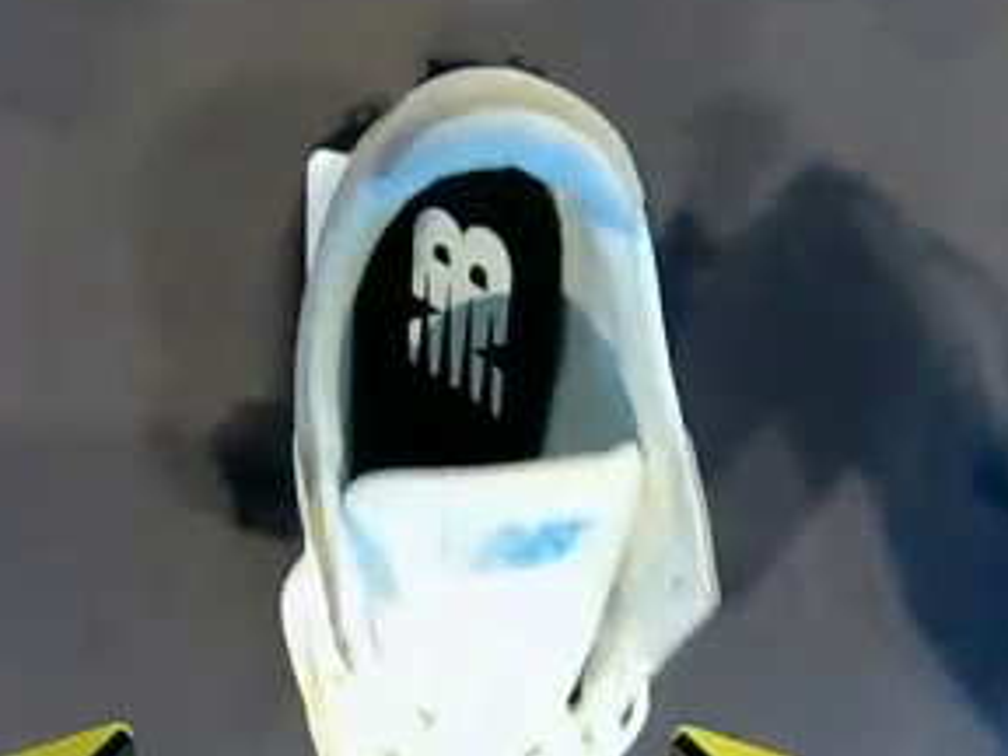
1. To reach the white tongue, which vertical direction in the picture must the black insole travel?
down
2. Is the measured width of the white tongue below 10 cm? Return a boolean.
true
